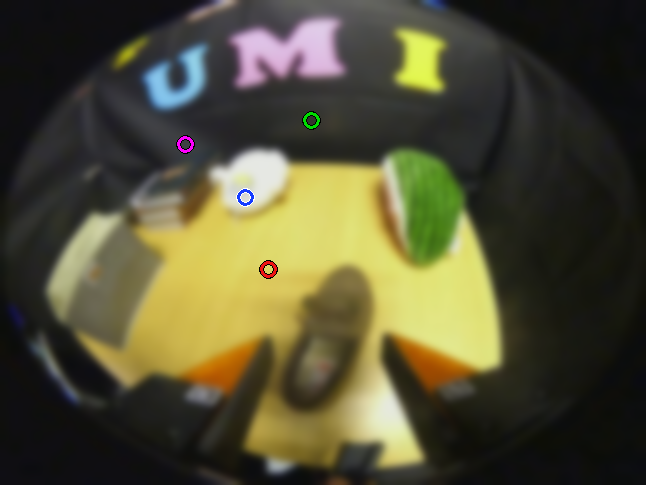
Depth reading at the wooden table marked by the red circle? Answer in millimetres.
381 millimeters
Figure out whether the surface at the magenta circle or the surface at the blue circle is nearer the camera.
the surface at the blue circle
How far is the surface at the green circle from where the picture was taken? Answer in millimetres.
632 millimeters
